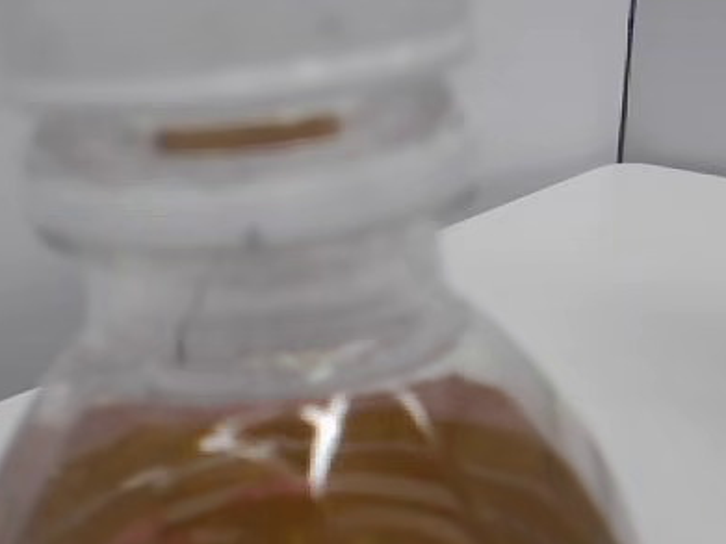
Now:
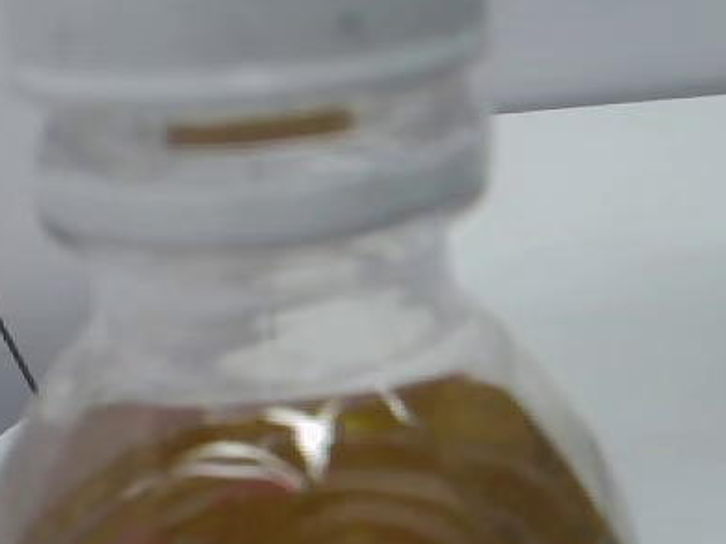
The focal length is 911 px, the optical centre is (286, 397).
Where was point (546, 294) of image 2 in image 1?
[722, 363]
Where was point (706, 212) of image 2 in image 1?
out of view
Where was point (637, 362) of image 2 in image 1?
out of view
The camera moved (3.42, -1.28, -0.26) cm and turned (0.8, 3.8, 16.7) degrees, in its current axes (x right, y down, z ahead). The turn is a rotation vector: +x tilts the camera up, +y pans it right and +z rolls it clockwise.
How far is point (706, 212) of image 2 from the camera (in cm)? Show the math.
Match in image 1: out of view, so can't triangulate
Estimated depth: about 44.2 cm
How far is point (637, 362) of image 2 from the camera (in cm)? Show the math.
Match in image 1: out of view, so can't triangulate
Estimated depth: about 35.9 cm
